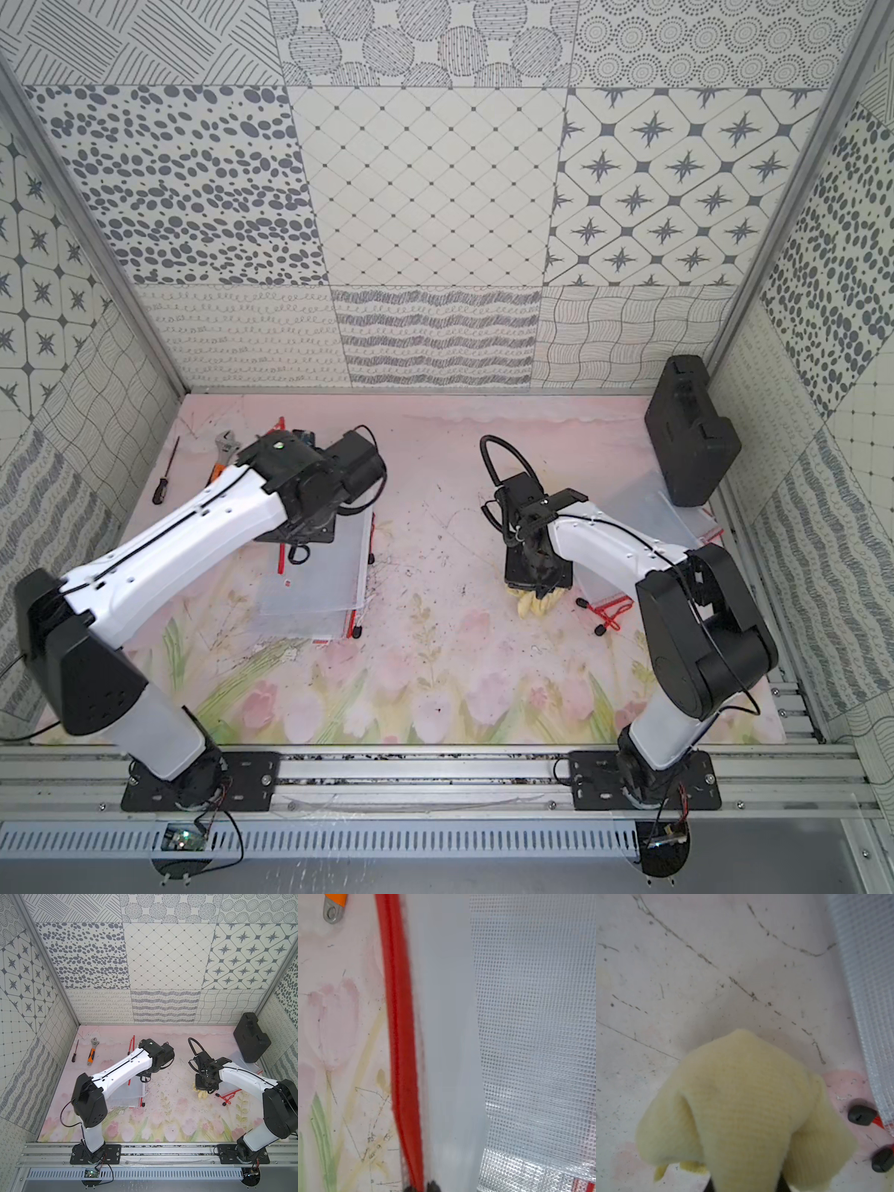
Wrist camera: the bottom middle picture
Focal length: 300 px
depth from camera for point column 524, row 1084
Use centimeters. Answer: About 28.2 centimeters
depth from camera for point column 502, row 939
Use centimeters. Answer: About 28.6 centimeters
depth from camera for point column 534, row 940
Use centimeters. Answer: About 27.7 centimeters
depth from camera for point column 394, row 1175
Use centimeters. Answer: About 32.8 centimeters
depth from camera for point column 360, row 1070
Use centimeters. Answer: About 34.2 centimeters
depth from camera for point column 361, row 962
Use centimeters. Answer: About 33.9 centimeters
